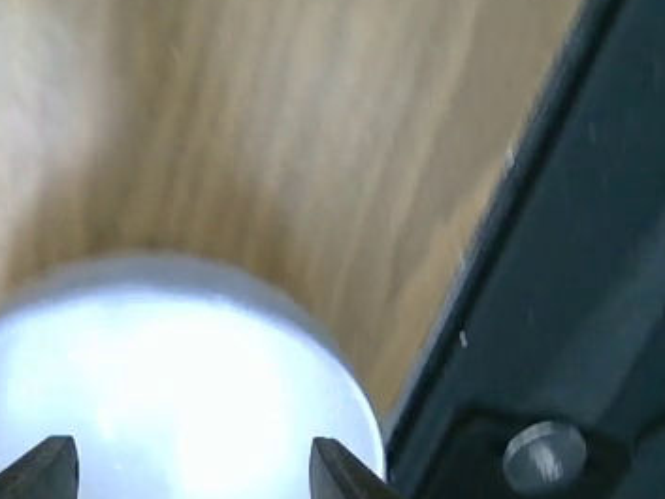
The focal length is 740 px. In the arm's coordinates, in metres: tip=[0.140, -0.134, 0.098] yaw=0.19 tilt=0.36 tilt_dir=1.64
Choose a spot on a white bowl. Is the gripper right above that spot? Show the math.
White bowl: pixel (191, 381)
Spot straight below the gripper: (189, 277)
Offset right in the image ~ 0.000 m
Offset up in the image ~ -0.028 m
Image right, in the arm's axes = (cos(yaw), sin(yaw)) = (cos(0.19), sin(0.19)) = (0.982, 0.189)
Image up, in the arm's axes = (-sin(yaw), cos(yaw)) = (-0.189, 0.982)
Move = offset right * image right + offset up * image up = 0.000 * (0.982, 0.189) + (-0.028) * (-0.189, 0.982) = (0.005, -0.027) m
Target = tip + move = (0.140, -0.134) + (0.005, -0.027) = (0.145, -0.161) m
Length of the move = sqrt(0.005**2 + (-0.027)**2) = 0.027 m
Lined up (within 0.02 m)? 0.027 >= 0.02, so no
